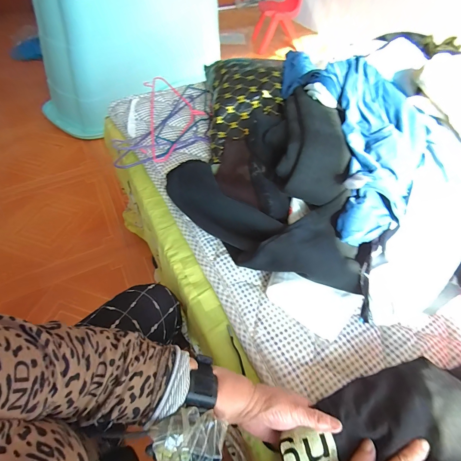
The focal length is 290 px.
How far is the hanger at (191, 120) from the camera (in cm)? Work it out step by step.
Edge pixels: (197, 109), (152, 160)
Actual size: about 19.4 cm
Apparent size = sqrt((197 - 152)^2 + (160 - 109)^2) = 68 px
Depth = focal length * actual size / apparent size = 290 * 19.4 / 68 = 82.7 cm
